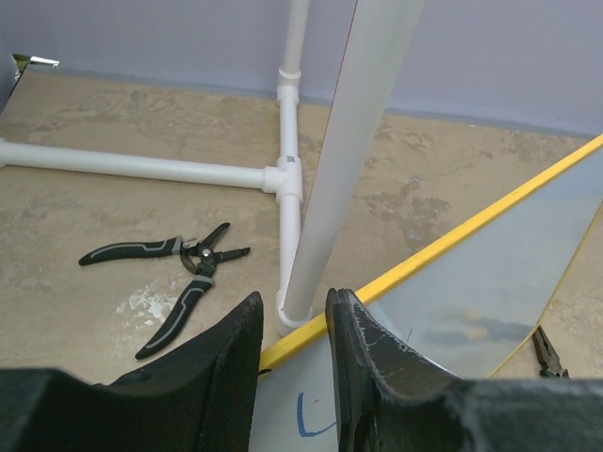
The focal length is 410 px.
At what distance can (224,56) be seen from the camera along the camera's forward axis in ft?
2.03

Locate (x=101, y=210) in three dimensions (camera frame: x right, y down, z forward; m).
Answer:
(-0.230, -0.018, 0.479)

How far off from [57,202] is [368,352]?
0.49 metres

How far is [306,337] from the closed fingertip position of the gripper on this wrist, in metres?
0.01

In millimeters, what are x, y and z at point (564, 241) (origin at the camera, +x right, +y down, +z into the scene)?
(208, 12, 306)

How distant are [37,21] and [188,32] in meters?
0.20

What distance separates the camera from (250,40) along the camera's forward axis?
600 millimetres

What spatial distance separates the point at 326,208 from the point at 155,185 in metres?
0.34

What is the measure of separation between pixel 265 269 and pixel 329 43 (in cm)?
36.3

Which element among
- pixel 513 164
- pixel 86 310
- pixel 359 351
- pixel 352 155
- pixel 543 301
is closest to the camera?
pixel 359 351

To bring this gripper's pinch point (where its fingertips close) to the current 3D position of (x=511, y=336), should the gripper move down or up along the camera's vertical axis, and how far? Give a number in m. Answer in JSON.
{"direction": "down", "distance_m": 0.074}

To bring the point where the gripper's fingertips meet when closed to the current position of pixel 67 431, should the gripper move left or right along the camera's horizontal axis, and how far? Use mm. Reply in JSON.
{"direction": "left", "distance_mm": 20}

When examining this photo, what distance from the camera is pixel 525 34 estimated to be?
23.72 inches

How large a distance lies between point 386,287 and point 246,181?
1.216 ft

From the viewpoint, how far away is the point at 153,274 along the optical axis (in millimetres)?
445

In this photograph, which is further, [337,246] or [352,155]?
[337,246]

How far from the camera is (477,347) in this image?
0.30 m

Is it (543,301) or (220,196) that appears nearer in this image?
(543,301)

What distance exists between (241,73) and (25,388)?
66.2cm

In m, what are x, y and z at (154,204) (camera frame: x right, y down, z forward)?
(-0.175, -0.025, 0.494)

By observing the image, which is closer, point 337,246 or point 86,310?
point 86,310

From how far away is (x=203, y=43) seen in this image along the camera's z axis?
60.2cm

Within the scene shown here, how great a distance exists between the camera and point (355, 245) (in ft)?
1.67

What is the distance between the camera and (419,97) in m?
0.69

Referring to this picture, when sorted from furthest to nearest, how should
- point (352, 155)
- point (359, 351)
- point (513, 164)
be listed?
point (513, 164) → point (352, 155) → point (359, 351)

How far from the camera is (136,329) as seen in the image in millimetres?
409

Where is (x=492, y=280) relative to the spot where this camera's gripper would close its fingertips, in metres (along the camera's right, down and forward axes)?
(0.117, 0.008, 0.093)
